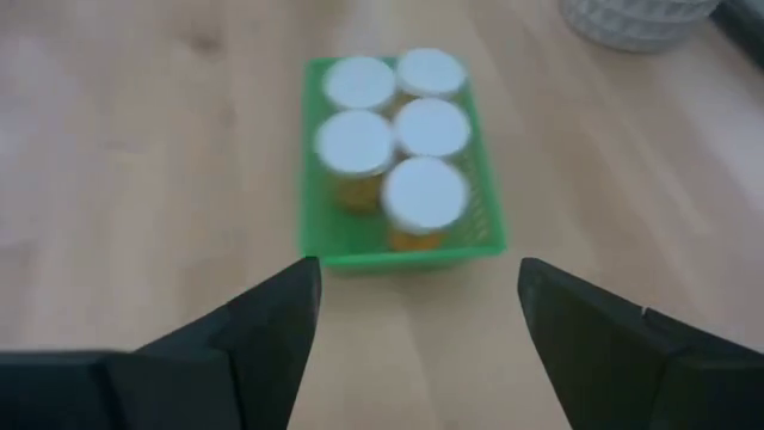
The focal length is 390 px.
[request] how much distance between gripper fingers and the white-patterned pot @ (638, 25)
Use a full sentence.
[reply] The straight-line distance between the gripper tips and the white-patterned pot is 0.368 m.
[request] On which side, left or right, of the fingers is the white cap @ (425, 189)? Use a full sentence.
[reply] With the gripper as reference, the white cap @ (425, 189) sits to the right.
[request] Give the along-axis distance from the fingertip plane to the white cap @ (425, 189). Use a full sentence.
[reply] Only counting the approach direction, the white cap @ (425, 189) is forward of the fingertip plane by 0.111 m.
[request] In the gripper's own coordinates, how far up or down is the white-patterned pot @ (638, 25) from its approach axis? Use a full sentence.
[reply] In the gripper frame, the vertical correction needed to align with the white-patterned pot @ (638, 25) is 0.093 m up.
